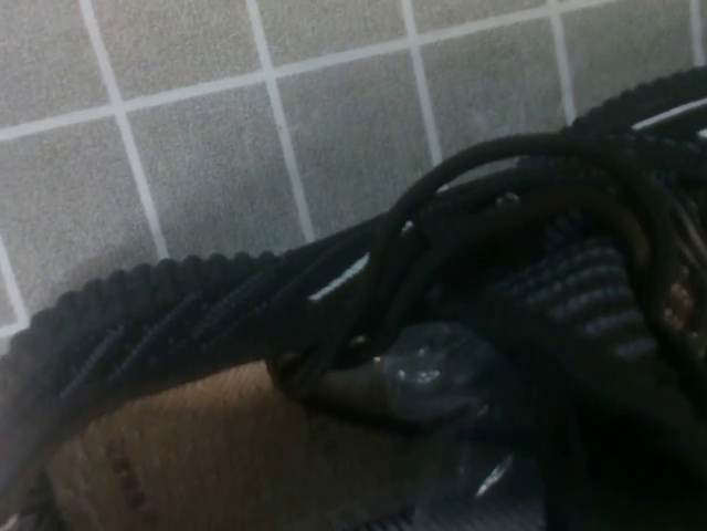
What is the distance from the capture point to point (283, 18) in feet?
0.56

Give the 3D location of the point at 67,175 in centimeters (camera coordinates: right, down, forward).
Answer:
(-7.0, -2.5, 17.0)

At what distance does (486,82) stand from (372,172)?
39 millimetres

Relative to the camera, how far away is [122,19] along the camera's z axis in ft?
0.54

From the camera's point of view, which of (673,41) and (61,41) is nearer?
(61,41)

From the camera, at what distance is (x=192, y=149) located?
17.3 cm

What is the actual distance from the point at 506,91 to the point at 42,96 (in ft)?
0.39

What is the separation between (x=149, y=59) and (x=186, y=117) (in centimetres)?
1.6

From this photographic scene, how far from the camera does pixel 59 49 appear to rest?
0.17 meters

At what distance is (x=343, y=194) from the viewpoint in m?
0.18

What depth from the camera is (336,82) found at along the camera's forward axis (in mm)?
175

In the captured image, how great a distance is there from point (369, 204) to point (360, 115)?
2.4cm

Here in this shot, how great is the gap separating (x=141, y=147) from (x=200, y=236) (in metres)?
0.03

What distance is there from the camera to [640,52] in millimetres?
184

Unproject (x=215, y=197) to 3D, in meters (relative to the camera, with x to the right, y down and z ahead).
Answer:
(-0.034, -0.020, 0.176)

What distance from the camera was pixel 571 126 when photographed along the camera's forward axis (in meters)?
0.18

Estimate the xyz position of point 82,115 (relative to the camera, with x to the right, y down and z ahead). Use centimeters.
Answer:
(-6.6, -4.0, 16.8)

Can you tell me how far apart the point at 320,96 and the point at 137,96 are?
0.05 meters

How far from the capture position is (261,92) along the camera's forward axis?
0.567 ft
